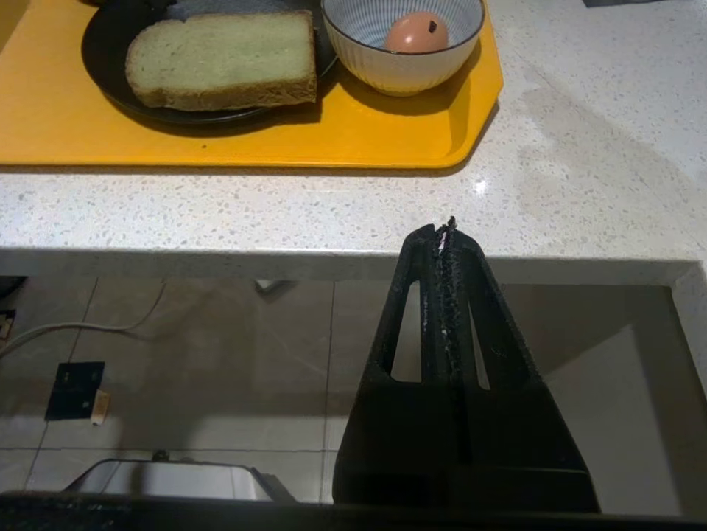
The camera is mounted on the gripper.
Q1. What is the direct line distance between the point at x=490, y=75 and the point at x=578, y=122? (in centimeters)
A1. It comes to 8.3 cm.

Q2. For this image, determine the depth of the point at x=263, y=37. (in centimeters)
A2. I'd say 36.4 cm.

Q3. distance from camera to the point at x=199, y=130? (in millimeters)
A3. Close to 359 mm.

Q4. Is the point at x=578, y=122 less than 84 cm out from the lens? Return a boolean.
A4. true

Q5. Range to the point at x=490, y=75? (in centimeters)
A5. Close to 34.8 cm.

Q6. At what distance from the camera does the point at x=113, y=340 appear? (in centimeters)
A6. Somewhere near 118.5 cm.

